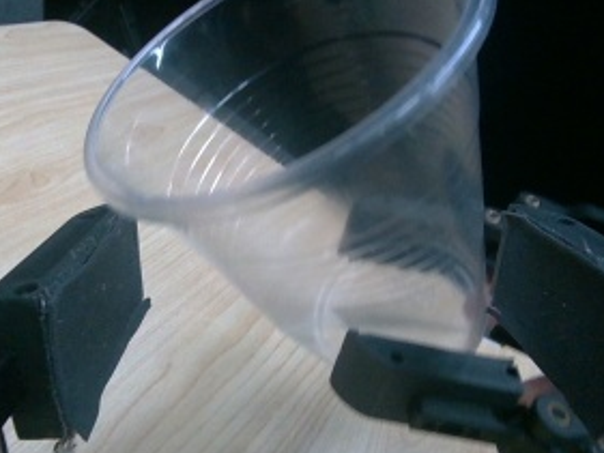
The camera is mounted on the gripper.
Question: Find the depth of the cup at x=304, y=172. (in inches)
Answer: ~1.8 inches

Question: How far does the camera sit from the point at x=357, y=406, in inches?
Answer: ~3.7 inches

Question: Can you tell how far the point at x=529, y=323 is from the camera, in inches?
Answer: ~4.6 inches

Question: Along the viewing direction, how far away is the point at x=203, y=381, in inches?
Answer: ~9.7 inches

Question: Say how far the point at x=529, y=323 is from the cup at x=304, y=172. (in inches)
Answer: ~3.7 inches

